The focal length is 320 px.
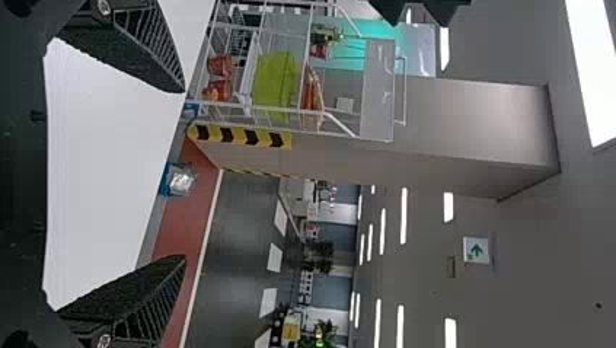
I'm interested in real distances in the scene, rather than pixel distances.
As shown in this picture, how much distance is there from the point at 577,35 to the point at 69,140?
9.594 feet

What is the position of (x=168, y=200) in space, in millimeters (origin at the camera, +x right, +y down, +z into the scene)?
(-1062, 200, 2411)

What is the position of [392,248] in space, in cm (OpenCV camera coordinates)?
(195.6, 172.1, 729.8)

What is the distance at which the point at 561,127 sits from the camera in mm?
2220

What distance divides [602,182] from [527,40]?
5.226 feet

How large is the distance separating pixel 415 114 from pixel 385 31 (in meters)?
0.844

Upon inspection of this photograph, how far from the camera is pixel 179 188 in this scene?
216.6cm

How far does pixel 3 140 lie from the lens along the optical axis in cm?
8.5

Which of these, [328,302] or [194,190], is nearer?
[194,190]

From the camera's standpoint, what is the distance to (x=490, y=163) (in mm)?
2254

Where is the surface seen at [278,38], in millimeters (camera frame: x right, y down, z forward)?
(-194, -905, 2104)

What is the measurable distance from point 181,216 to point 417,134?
6.488ft

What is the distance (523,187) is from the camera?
2.538m

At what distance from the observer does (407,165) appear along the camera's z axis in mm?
2484

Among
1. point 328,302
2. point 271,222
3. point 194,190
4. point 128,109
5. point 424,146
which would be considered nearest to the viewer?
point 128,109

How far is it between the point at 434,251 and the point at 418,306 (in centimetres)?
106.5

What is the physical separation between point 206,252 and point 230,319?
1.515m

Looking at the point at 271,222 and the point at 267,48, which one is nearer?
the point at 267,48

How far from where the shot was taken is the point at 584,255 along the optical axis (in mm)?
1918

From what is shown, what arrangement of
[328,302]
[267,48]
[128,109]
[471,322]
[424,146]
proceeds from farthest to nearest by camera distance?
[328,302], [471,322], [424,146], [267,48], [128,109]

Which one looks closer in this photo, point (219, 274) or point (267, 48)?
point (267, 48)

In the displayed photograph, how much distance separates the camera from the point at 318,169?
2.786 m

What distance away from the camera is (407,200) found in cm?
643.1
